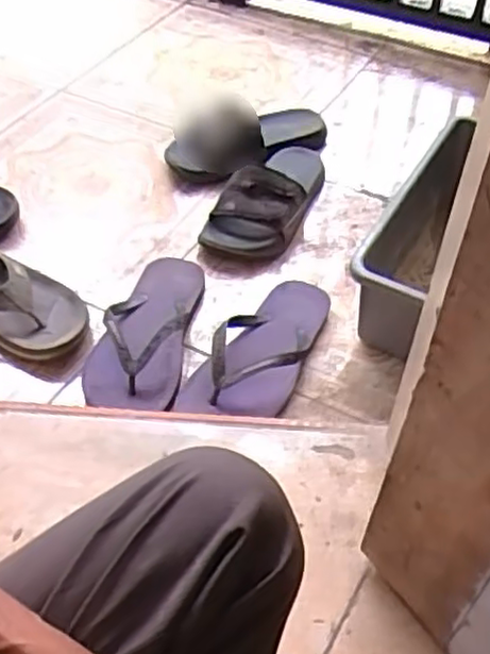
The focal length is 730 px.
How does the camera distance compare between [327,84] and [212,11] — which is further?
[212,11]

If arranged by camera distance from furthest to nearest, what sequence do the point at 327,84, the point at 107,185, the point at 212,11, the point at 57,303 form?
the point at 212,11
the point at 327,84
the point at 107,185
the point at 57,303

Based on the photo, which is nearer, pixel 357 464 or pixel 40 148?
pixel 357 464

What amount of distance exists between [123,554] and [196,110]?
1021 millimetres

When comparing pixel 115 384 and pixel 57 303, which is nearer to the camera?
pixel 115 384

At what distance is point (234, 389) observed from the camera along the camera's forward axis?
0.791 metres

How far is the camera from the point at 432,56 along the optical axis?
4.579 feet

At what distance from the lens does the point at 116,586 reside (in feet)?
1.277

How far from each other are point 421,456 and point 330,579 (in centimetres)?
17.8

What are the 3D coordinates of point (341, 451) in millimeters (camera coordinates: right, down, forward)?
(94, 121, 691)

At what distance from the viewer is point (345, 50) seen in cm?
144.3

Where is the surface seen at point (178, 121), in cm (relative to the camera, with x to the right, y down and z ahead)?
(-11.4, -34.6, 132.0)

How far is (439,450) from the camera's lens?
460mm

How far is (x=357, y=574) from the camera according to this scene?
599 mm

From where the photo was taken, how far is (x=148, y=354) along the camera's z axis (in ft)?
2.682

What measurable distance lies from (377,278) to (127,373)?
0.293 m

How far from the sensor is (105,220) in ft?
3.590

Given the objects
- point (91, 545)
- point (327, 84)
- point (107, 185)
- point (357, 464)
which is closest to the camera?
point (91, 545)

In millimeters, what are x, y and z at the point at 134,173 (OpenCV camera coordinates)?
(-166, -226, 1152)

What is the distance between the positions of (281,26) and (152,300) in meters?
0.828

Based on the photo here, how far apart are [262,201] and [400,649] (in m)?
0.635

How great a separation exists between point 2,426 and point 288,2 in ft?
3.715

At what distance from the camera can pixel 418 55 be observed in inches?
55.40
